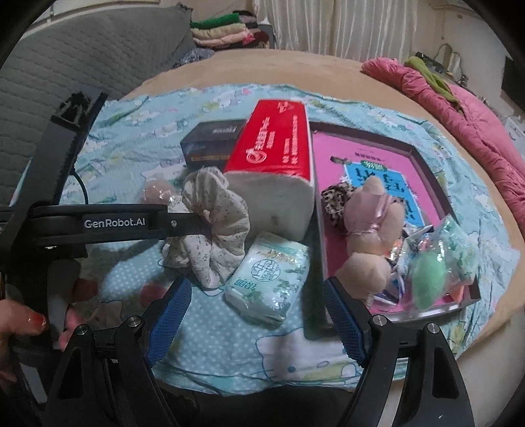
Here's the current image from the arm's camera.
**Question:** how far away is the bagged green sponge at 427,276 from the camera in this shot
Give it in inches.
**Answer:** 5.5 in

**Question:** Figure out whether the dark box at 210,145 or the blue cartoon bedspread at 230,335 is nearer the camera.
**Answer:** the blue cartoon bedspread

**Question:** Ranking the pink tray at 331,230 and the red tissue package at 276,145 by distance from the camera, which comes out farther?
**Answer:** the pink tray

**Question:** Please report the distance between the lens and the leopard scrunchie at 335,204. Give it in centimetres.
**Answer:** 20.6 cm

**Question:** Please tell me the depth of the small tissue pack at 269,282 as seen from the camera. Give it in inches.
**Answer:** 6.4 in

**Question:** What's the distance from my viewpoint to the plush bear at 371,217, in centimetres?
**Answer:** 14.0 cm

